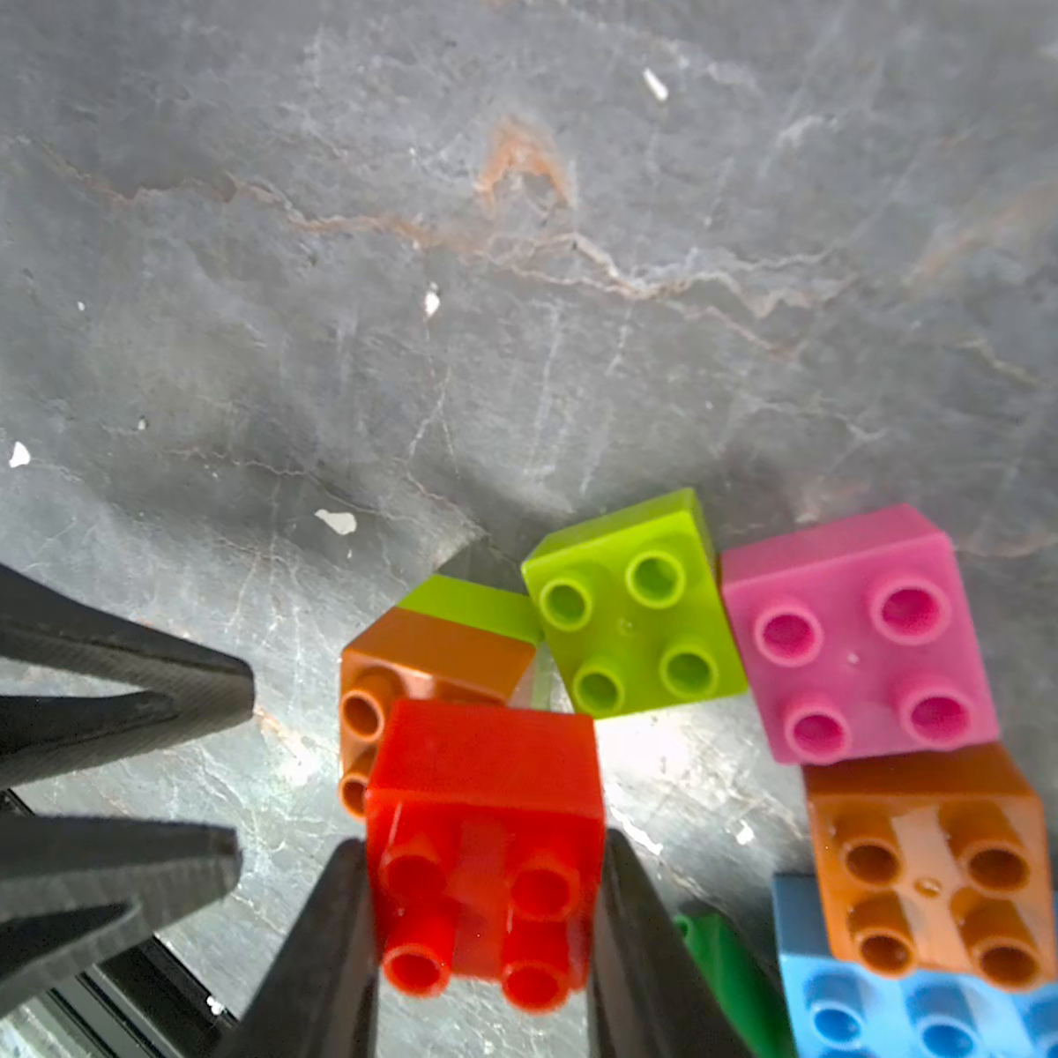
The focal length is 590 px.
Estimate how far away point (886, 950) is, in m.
0.10
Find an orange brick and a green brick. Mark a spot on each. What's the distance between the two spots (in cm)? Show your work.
Orange brick: at (926, 824), depth: about 9.6 cm
Green brick: at (620, 578), depth: about 10.3 cm
Offset across the image: about 6.0 cm
Depth offset = 10.3 - 9.6 = 0.7 cm
Distance = sqrt(offset across the image^2 + depth offset^2) = sqrt(6.0^2 + 0.7^2) = 6.0 cm
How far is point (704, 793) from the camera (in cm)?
12.8
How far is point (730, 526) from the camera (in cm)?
11.3
